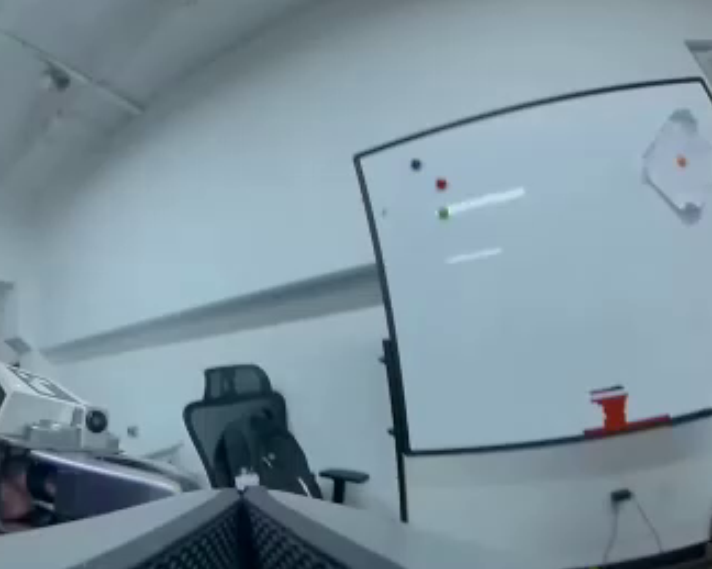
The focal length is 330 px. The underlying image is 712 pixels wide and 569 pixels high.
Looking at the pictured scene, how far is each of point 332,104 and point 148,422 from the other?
7.132ft

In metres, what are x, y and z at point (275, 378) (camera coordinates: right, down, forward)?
(-0.386, 0.471, 1.578)

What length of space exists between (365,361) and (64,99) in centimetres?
242.8

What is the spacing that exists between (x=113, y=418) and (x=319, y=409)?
5.297 ft

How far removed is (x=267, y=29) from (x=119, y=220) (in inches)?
60.99

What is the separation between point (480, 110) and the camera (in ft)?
4.657

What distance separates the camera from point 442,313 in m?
0.937

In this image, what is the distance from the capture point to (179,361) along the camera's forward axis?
1.729 meters

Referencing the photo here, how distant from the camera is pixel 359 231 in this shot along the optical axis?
1480 millimetres

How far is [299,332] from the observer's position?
1.578m

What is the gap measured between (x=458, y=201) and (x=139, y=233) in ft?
6.038

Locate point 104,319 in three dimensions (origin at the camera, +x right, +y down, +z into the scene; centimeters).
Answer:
(-169.3, 20.4, 182.7)

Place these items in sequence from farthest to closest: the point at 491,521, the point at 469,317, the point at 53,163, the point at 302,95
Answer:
the point at 53,163, the point at 302,95, the point at 491,521, the point at 469,317

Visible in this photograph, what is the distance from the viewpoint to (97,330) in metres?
1.832

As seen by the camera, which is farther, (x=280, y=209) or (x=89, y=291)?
(x=89, y=291)

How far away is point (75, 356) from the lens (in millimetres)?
1991

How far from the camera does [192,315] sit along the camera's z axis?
67.14 inches

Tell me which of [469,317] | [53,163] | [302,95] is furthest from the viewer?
[53,163]

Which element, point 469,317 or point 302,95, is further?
point 302,95

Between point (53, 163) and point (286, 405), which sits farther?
point (53, 163)

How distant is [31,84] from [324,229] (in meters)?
1.998

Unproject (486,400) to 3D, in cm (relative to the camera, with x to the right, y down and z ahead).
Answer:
(35.9, 29.7, 87.2)

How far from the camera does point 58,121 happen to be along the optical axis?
1.616 metres
